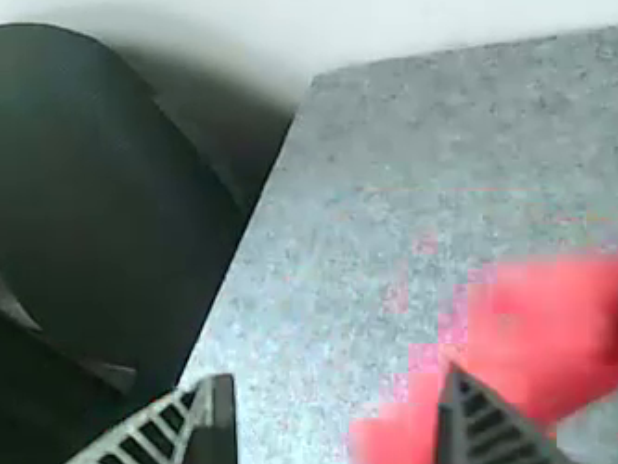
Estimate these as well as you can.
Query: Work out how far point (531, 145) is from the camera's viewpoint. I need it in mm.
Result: 490 millimeters
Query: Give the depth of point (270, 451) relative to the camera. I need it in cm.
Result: 47.0 centimeters
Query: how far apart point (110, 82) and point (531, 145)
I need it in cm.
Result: 31.0 centimeters
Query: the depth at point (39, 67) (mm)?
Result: 627 millimeters
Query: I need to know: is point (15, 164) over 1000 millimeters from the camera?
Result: no
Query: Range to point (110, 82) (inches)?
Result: 24.4 inches
